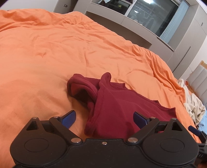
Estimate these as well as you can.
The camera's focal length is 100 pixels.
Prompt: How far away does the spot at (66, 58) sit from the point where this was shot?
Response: 34.8 centimeters

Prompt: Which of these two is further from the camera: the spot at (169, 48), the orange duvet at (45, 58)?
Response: the spot at (169, 48)

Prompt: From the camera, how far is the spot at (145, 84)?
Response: 51.6 centimeters

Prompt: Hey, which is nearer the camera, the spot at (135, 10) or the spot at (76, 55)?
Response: the spot at (76, 55)

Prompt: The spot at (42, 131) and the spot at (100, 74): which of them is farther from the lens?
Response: the spot at (100, 74)

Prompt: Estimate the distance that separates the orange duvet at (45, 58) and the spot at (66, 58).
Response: 9.1 centimeters

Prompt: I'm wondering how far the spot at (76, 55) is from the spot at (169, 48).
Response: 188.3 centimeters

